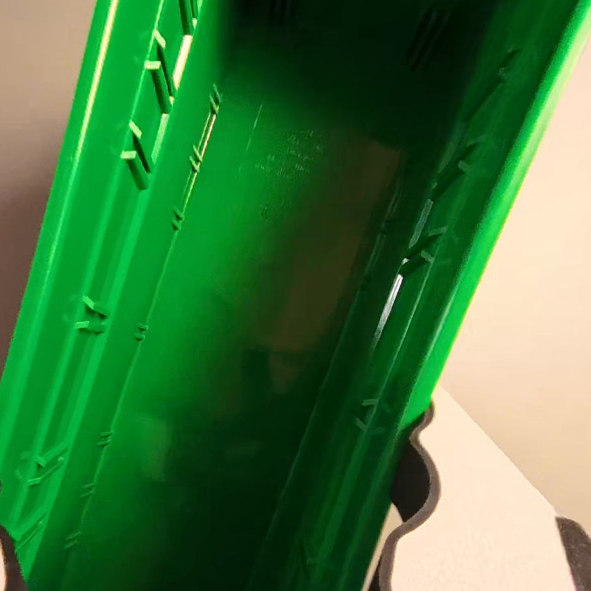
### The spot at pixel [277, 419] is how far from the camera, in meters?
0.21 m.

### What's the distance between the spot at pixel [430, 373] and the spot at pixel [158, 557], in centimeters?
14 cm.

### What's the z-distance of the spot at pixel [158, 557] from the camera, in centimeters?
20 cm.

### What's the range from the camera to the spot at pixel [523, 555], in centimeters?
8 cm.

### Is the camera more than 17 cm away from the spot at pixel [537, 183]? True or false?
True.

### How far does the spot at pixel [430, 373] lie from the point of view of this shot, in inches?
5 in.

